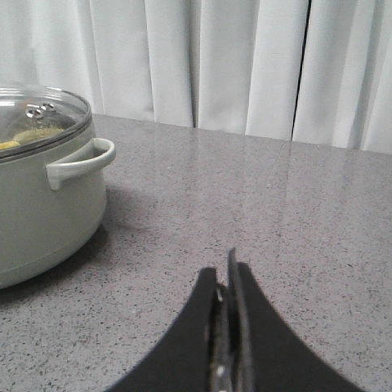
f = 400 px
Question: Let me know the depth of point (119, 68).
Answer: Point (119, 68) is at a depth of 81.1 centimeters.

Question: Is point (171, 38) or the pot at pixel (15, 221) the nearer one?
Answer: Between the pot at pixel (15, 221) and point (171, 38), the nearer to the camera turns out to be the pot at pixel (15, 221).

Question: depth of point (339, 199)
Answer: Point (339, 199) sits 55.6 centimeters from the camera.

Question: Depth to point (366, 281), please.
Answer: Point (366, 281) is at a depth of 40.4 centimeters.

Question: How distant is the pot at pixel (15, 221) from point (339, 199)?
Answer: The 3D distance between point (339, 199) and the pot at pixel (15, 221) comes to 40.8 centimeters.

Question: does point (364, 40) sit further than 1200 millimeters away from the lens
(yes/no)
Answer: No

